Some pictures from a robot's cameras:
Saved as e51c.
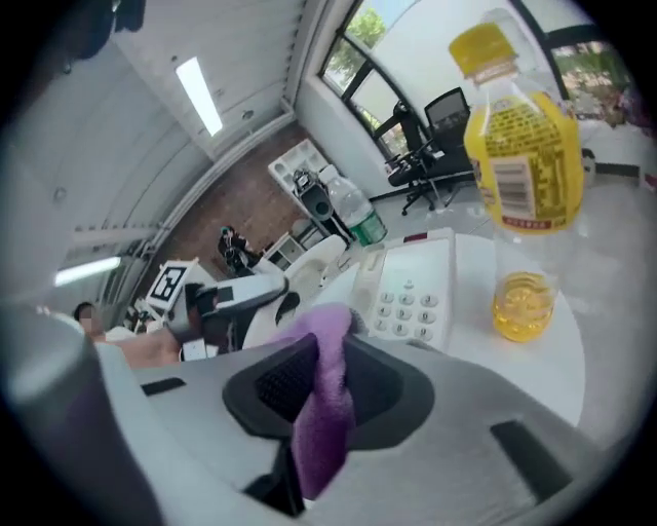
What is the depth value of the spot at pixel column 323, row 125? 2.42 m
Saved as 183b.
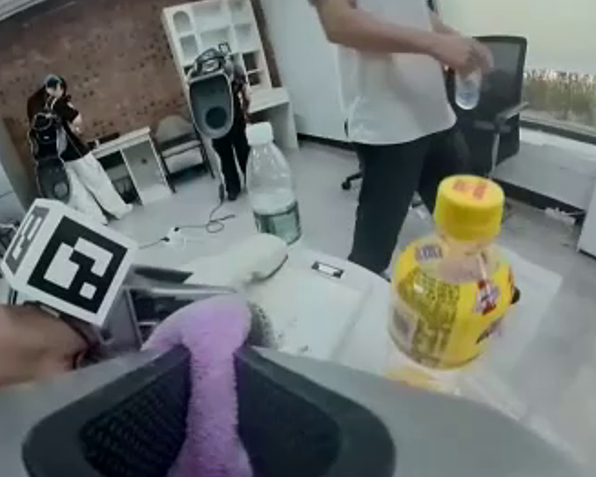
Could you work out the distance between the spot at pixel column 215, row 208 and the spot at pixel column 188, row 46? 1.89 m
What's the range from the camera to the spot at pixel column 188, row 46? 2.39 m
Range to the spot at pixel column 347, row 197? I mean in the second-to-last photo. 0.27 m
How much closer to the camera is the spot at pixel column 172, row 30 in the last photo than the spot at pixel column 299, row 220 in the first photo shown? 1.04 m
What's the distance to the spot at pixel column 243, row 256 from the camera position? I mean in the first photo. 2.28 m
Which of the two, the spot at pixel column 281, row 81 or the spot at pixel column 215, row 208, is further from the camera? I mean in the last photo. the spot at pixel column 281, row 81
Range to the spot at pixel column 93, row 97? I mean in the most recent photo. 2.25 m
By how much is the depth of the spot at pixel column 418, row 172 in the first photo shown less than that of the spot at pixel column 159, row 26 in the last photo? 0.90 m
